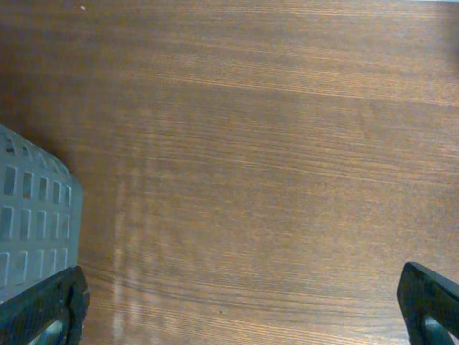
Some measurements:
Robot, how far forward along the gripper's pointing direction is the grey slotted basket at (8, 194) from your fingertips?
[a] 154mm
[b] 92mm
[c] 260mm
=> [a]
How far left/right must the TCP travel to sit in line with the grey slotted basket at (8, 194)?
[a] 197mm to the left
[b] 197mm to the right
=> [a]
